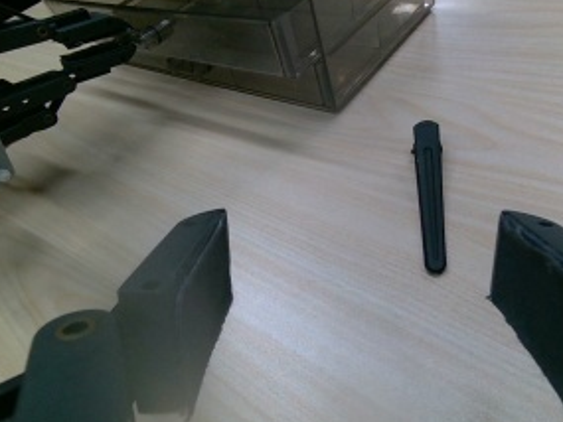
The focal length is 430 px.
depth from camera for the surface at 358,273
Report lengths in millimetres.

174mm

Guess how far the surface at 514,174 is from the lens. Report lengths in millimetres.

183mm

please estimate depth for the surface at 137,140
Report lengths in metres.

0.289m

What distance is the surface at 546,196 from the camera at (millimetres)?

171mm

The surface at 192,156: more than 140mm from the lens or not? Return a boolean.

true

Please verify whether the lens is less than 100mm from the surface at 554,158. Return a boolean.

false

